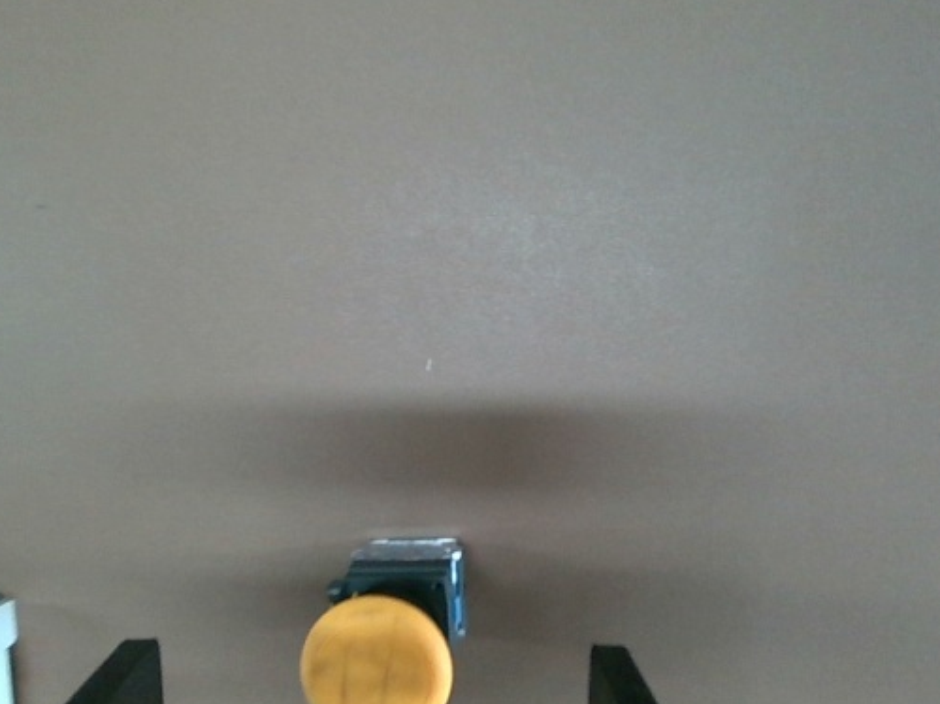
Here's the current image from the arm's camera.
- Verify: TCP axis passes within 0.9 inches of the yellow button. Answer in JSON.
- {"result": true}
